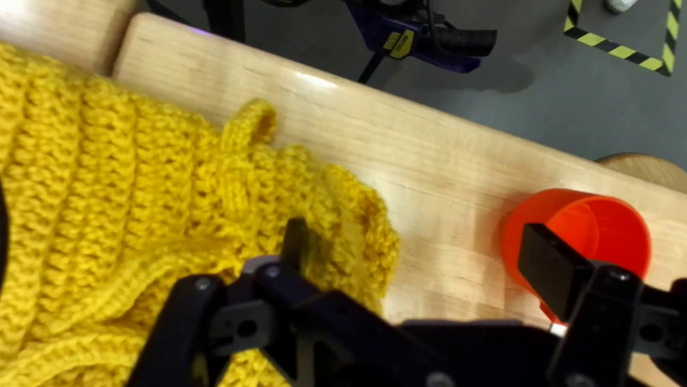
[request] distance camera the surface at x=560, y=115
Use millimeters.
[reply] 1515 millimetres
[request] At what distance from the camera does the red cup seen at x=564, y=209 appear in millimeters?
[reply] 188 millimetres
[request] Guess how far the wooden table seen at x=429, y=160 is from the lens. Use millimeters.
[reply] 222 millimetres
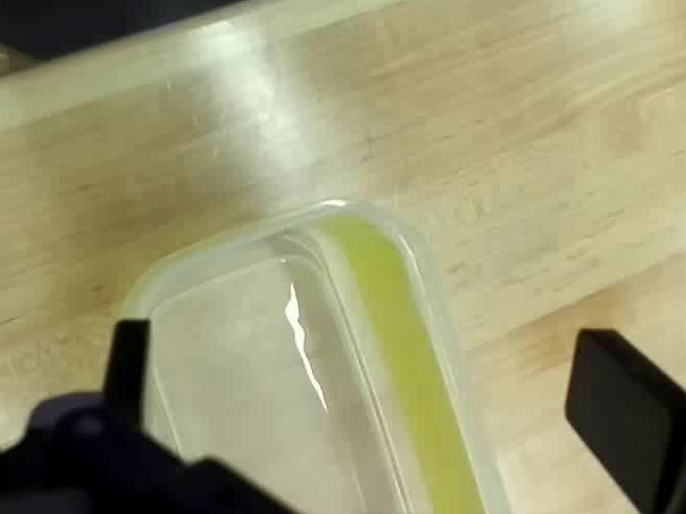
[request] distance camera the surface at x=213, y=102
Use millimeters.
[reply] 308 millimetres
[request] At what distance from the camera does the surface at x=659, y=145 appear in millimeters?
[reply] 400 millimetres
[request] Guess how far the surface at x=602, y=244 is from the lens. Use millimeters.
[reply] 389 millimetres
